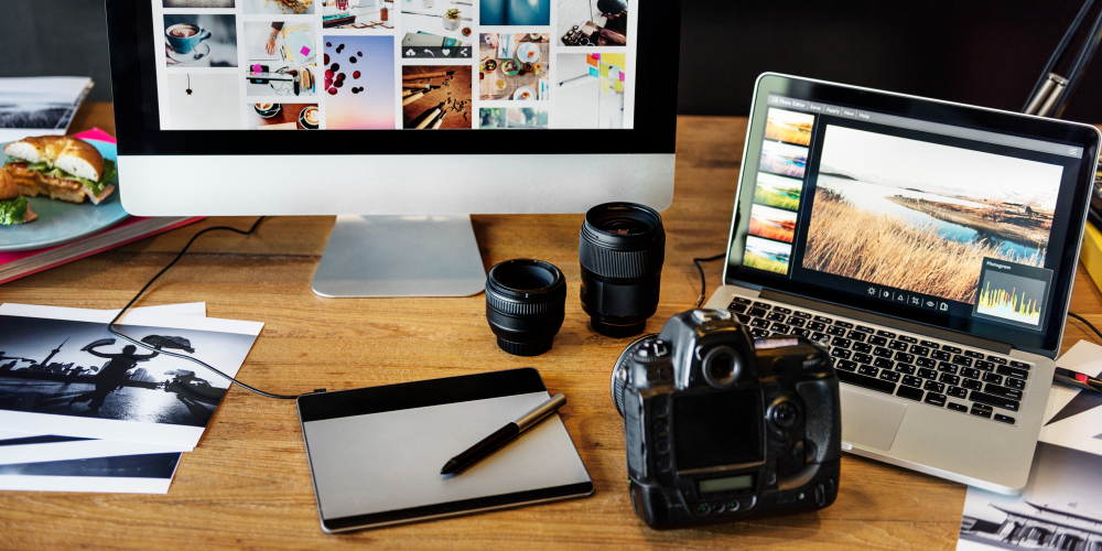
From the viewpoint of this photo, the spot at (1030,151) is 808 mm away.
The distance between the lens and the dslr camera is 656 mm.
Seen from the camera, the graphics tablet lies at a depth of 729 mm.
The depth of the laptop keyboard is 808 mm.
The spot at (348,417) sits 751 mm from the camera.
In this image, the depth of the spot at (603,144) is roughly 917 mm.
The spot at (434,116) appears at a camera distance of 893 mm.
Going straight from the graphics tablet at (421,439) to the dslr camera at (726,422) covers 238 mm.
